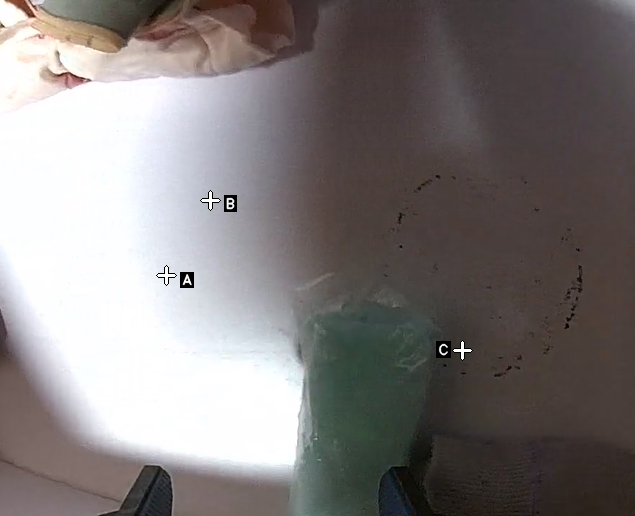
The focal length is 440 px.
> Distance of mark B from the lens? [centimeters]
Approximately 22 cm.
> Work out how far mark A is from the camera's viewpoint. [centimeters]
Depth: 23 cm.
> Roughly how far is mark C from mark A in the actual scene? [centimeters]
It comes to 15 cm.
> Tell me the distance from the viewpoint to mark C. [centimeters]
I'd estimate 19 cm.
